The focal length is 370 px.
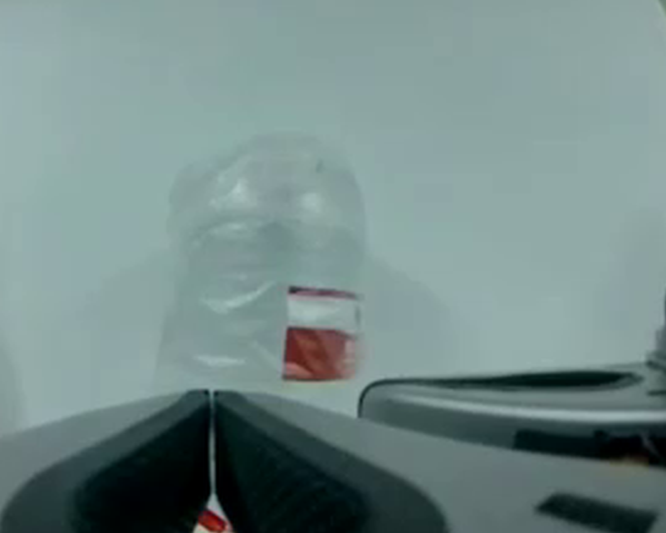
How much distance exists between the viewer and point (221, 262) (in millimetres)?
389

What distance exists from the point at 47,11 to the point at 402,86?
1.140 meters

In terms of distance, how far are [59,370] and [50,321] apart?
11.1cm

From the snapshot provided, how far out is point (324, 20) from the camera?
78.1 centimetres

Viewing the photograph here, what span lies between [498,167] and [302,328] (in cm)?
56.8

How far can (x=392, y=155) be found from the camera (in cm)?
73.4

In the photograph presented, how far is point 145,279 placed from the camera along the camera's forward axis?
0.671 m

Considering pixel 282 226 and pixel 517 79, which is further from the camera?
pixel 517 79

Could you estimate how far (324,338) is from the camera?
0.403 meters

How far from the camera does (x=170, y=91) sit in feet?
2.432

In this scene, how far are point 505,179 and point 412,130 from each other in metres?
0.208

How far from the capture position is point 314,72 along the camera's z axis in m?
0.759

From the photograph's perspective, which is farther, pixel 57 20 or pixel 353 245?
pixel 57 20

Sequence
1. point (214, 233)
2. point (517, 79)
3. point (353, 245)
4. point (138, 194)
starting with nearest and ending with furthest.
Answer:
point (214, 233), point (353, 245), point (138, 194), point (517, 79)

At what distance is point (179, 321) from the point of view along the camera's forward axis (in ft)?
1.280

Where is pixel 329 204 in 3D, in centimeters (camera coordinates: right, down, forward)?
(-0.3, -7.2, 43.1)

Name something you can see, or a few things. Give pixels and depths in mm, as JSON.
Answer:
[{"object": "bottle", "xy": [268, 275], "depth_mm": 387}]

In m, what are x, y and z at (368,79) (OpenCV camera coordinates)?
(0.093, -0.400, 0.759)
